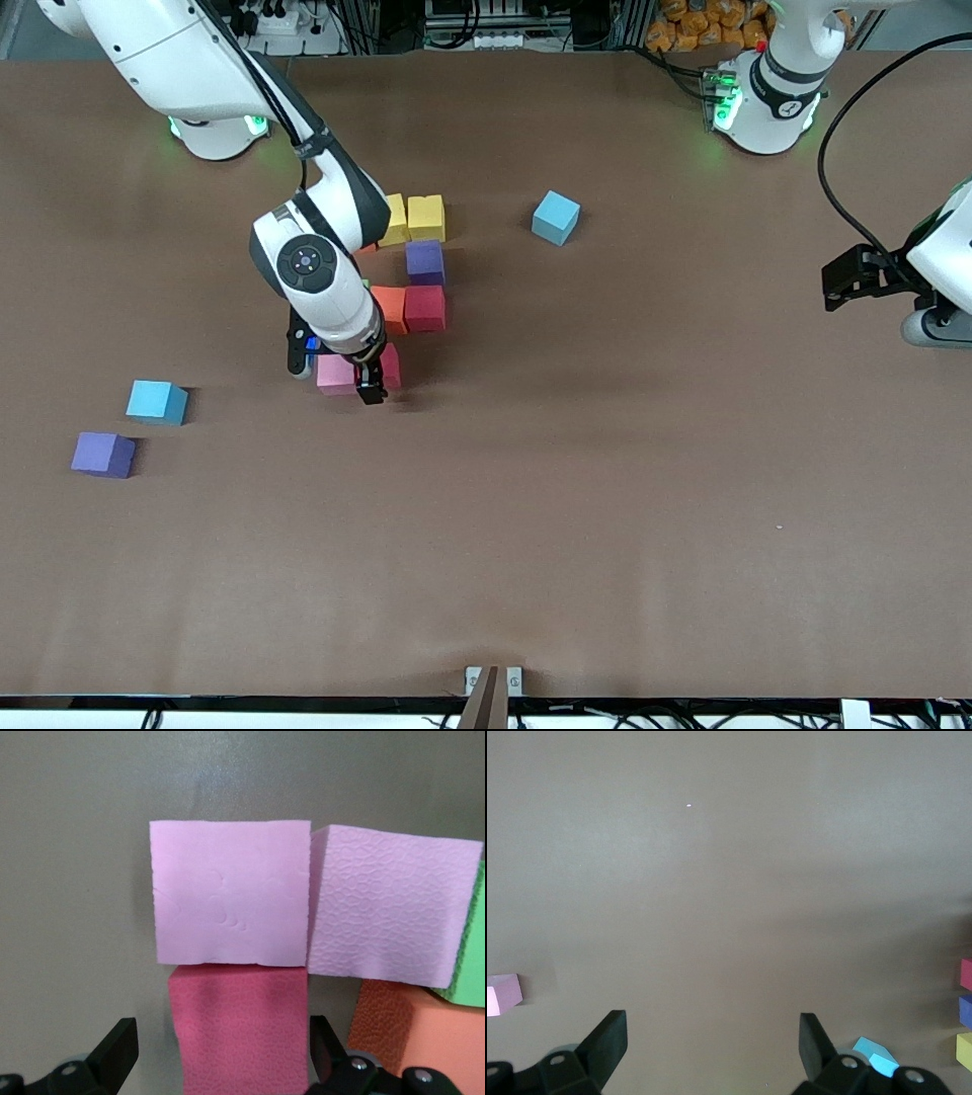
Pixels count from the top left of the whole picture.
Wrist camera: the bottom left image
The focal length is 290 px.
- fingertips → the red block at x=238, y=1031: 37mm
